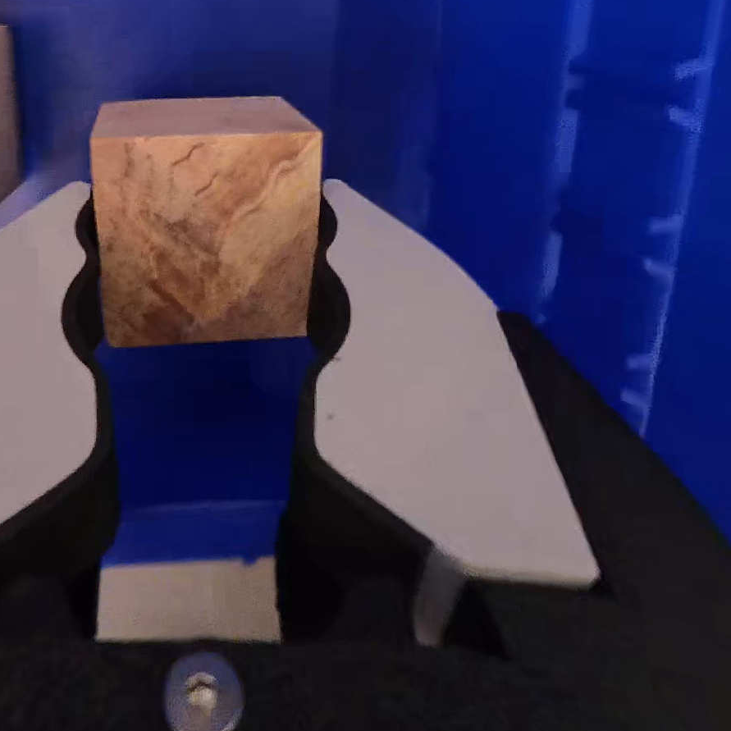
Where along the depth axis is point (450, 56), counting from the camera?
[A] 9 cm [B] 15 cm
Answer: [B] 15 cm
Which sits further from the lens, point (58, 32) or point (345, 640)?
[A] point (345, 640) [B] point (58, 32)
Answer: [B] point (58, 32)
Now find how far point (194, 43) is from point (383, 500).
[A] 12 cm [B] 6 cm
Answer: [A] 12 cm
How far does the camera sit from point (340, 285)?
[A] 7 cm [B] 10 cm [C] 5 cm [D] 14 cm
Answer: [B] 10 cm
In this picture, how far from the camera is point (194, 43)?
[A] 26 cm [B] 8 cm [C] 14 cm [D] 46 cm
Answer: [C] 14 cm
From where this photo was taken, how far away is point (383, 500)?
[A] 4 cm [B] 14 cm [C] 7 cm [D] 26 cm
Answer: [C] 7 cm
